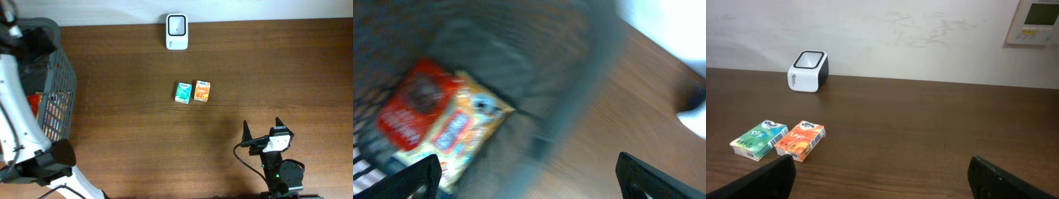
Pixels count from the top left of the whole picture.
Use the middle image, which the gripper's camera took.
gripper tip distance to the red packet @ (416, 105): 0.327 meters
